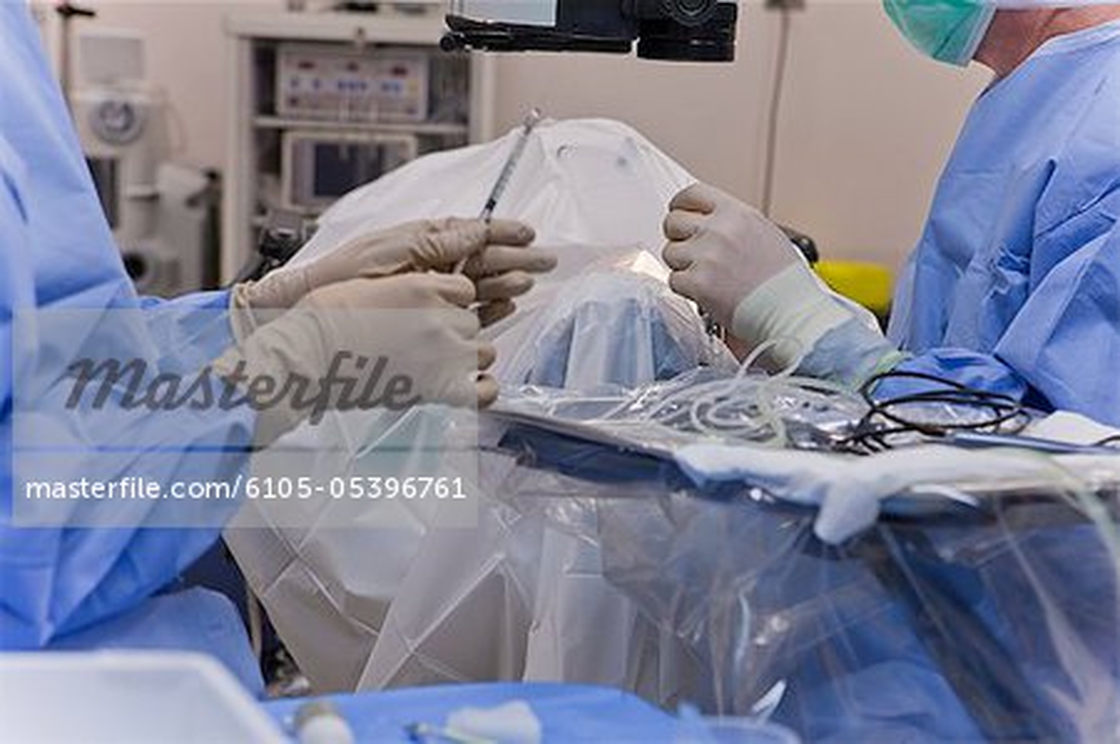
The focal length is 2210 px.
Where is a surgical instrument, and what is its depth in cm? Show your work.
Location: (508, 170)
Endpoints: (459, 272), (536, 108)
Apparent size = √((536 − 459)² + (272 − 108)²) = 181 px
Actual size ≈ 14.3 cm
Depth = focal length × actual size ÷ apparent size = 2210 × 14.3 ÷ 181 = 174.6 cm
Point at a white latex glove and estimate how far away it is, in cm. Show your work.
Location: (406, 255)
Endpoints: (235, 287), (551, 255)
Apparent size = √((551 − 235)² + (287 − 255)²) = 318 px
Actual size ≈ 19.3 cm
Depth = focal length × actual size ÷ apparent size = 2210 × 19.3 ÷ 318 = 134.1 cm
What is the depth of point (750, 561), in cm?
114.0
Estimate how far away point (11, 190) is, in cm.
117.4
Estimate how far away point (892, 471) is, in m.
1.093
